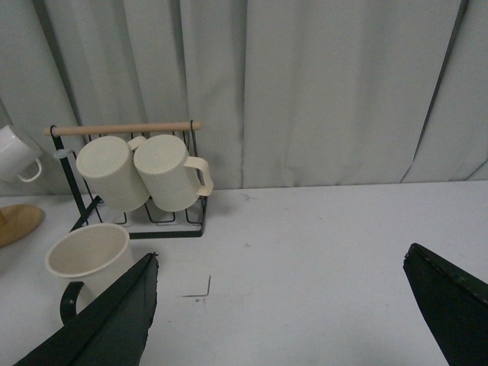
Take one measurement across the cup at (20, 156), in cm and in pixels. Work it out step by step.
Physical size ~ 8.2 cm
Edge pixels: (20, 130), (20, 179)
Size in the image = 179 - 130 = 49 px
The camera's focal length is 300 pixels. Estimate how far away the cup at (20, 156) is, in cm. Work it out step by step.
Distance = focal length * physical size / size in the image = 300 * 8.2 / 49 = 50.2 cm
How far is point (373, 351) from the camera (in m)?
0.332
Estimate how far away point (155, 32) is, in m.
0.439
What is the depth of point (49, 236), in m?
0.514
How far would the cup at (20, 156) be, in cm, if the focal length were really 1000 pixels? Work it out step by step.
Distance = focal length * physical size / size in the image = 1000 * 8.2 / 49 = 167.3 cm
